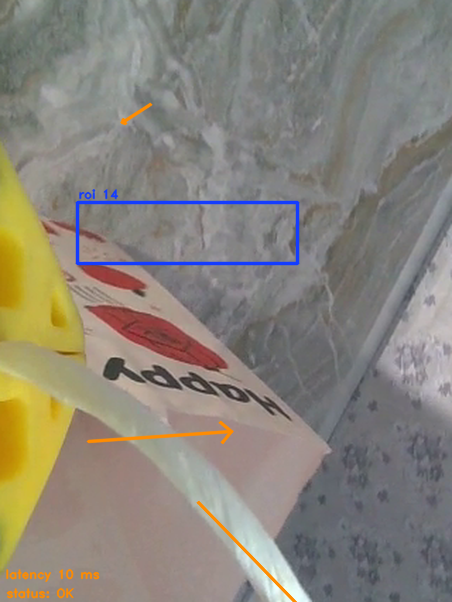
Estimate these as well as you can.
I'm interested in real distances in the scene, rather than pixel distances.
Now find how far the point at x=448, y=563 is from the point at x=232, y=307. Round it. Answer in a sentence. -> I'd say 27 cm.
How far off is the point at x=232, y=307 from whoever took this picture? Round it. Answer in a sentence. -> That's 45 cm.
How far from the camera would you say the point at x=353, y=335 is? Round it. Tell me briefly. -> 51 cm or so.
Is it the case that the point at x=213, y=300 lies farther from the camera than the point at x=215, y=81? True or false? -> True.
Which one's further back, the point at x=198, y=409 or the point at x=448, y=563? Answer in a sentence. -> The point at x=448, y=563 is the farther one.
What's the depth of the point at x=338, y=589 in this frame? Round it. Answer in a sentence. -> I'd say 50 cm.
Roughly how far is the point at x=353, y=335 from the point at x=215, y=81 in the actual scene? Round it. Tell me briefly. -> 25 cm
